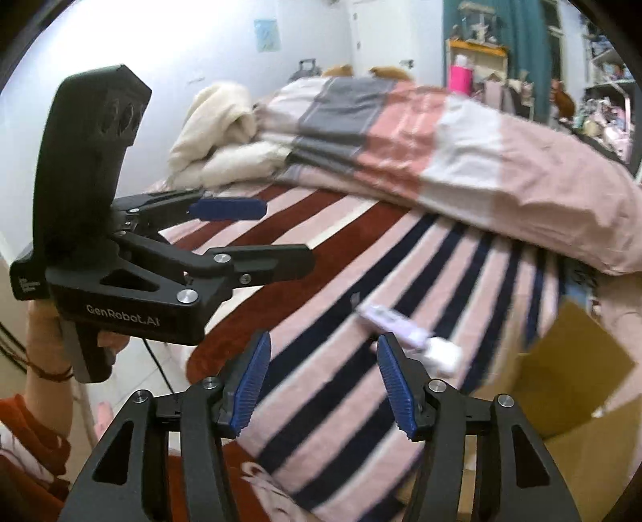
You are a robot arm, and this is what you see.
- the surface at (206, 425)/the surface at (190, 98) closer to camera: the surface at (206, 425)
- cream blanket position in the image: (217, 129)
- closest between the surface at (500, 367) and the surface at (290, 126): the surface at (500, 367)
